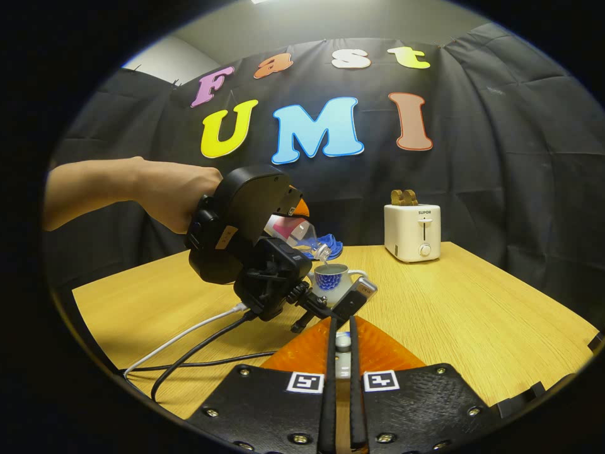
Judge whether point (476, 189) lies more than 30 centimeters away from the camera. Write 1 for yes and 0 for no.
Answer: 1
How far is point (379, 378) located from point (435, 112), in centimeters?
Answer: 94 centimeters or so.
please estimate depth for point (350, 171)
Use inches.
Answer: That's 27 inches.
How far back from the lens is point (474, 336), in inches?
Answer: Depth: 6 inches.
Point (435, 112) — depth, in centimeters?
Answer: Its depth is about 57 centimeters.
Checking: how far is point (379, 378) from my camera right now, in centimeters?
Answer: Looks like 5 centimeters.
